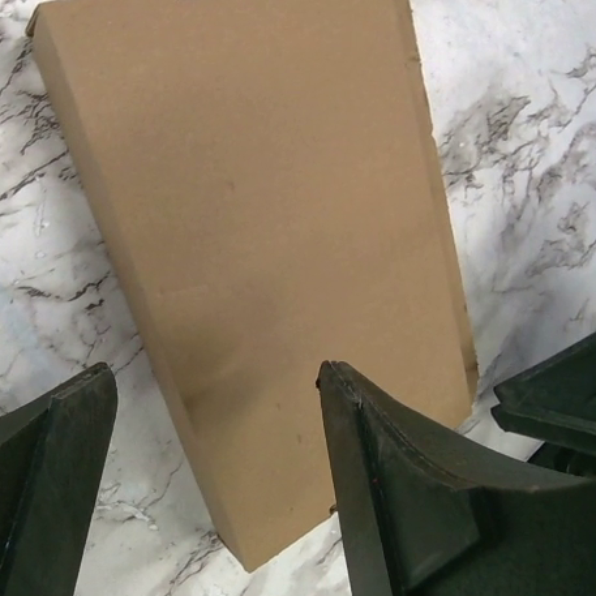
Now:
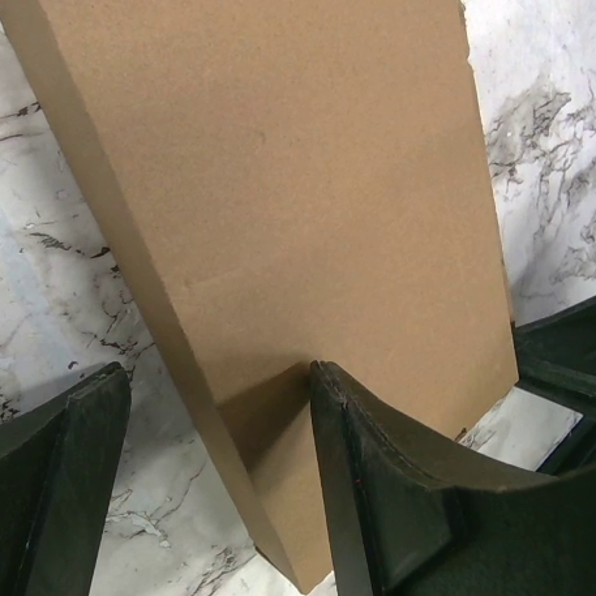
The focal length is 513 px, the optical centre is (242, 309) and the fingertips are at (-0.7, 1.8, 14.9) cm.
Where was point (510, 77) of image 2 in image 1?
[457, 93]
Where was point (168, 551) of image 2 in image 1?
[157, 533]
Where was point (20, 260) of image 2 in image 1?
[11, 308]
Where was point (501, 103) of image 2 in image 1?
[450, 118]
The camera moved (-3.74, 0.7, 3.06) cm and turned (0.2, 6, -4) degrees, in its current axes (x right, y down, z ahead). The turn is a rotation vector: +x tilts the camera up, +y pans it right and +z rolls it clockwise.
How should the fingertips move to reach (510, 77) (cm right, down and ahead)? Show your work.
Same point in image 1: (457, 93)
Lens distortion: small
Without the rotation = (457, 93) rotated by (-0.2, -6, 4) degrees = (410, 116)
Shift in x = 410 - 510 = -100 px
Pixels from centre = 410 - 242 = 168 px
Depth = (focal length * move right - pixels from centre * move ahead) / shift = (513 * (-3.74) - 168 * 3.06) / (-100) = (-1918.62 - 514.08) / (-100) = -2432.7 / (-100) = 24.3 cm
Right of the camera: about 12.9 cm
Down from the camera: about -11.1 cm
Offset = (right, down, depth) - fingertips = (12.9, -11.1, 24.3) - (-0.7, 1.8, 14.9) = (13.6, -12.9, 9.4) cm
Between the fingers? no
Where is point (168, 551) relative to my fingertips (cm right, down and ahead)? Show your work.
Same point in image 1: (157, 533)
Lens distortion: small
Without the rotation = (157, 533) rotated by (-0.2, -6, 4) degrees = (84, 532)
Shift in x = 84 - 168 = -84 px
Pixels from centre = 84 - 242 = -158 px
Depth = (focal length * move right - pixels from centre * move ahead) / shift = (513 * (-3.74) - (-158) * 3.06) / (-84) = (-1918.62 - (-483.48)) / (-84) = -1435.14 / (-84) = 17.1 cm
Right of the camera = (x - centre x) * depth / focal length = (168 - 242) * 17.1 / 513 = -2.5 cm
Down from the camera = (y - centre y) * depth / focal length = (551 - 309) * 17.1 / 513 = 8.1 cm
Offset = (right, down, depth) - fingertips = (-2.5, 8.1, 17.1) - (-0.7, 1.8, 14.9) = (-1.8, 6.3, 2.2) cm
Between the fingers? no
